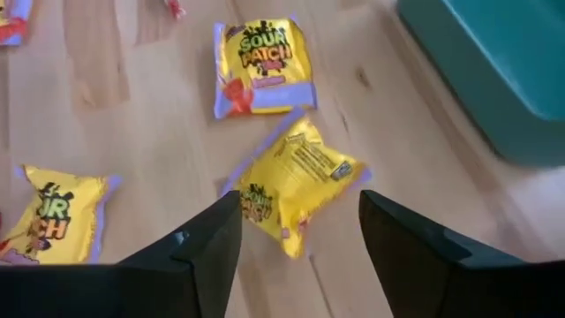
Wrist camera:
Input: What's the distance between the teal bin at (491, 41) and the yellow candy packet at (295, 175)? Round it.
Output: 20 centimeters
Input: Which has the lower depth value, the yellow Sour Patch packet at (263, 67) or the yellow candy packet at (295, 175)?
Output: the yellow candy packet
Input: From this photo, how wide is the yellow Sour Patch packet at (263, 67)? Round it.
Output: 7 centimeters
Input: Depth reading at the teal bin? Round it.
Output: 23 centimeters
